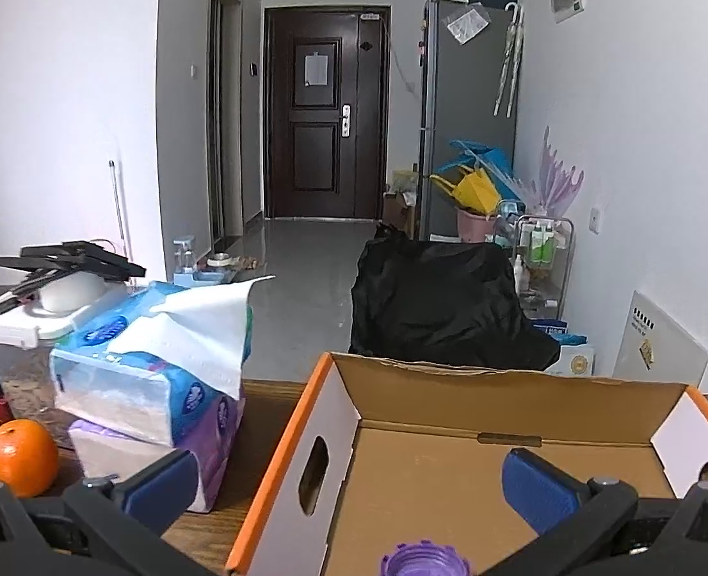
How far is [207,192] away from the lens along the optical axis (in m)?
3.208

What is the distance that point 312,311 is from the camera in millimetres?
2539

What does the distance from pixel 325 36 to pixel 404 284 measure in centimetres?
356.5

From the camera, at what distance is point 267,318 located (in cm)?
245.4

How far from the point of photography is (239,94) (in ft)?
11.962

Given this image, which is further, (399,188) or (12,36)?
(399,188)

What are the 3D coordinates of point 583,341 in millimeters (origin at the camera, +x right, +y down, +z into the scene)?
(834, 180, 1593)

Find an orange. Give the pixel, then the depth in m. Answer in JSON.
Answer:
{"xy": [22, 457], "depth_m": 0.272}

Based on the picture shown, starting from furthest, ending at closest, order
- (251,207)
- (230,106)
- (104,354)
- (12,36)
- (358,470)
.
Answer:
(251,207) → (230,106) → (12,36) → (358,470) → (104,354)

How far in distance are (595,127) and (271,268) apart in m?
2.237

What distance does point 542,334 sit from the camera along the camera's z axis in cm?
120.0

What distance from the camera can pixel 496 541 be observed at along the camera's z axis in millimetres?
280

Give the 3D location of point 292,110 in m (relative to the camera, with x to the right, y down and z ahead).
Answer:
(-0.571, -1.687, 4.304)

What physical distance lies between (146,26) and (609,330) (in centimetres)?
254.8

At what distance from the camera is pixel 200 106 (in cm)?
293.5

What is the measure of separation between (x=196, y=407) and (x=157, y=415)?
0.029 meters

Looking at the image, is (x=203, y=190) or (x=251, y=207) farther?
(x=251, y=207)

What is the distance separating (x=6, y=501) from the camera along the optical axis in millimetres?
69
